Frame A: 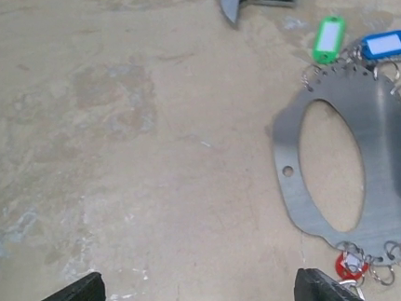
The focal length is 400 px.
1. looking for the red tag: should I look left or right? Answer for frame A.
right
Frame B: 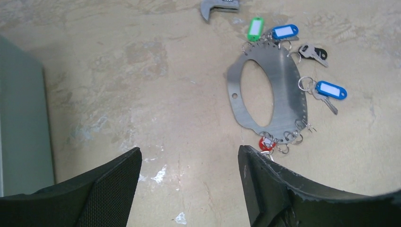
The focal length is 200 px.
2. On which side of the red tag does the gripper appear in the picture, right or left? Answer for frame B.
left
